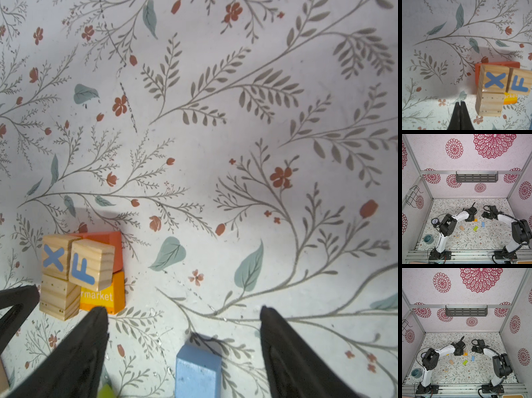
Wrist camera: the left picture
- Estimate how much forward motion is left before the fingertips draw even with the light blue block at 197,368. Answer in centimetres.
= 2.0
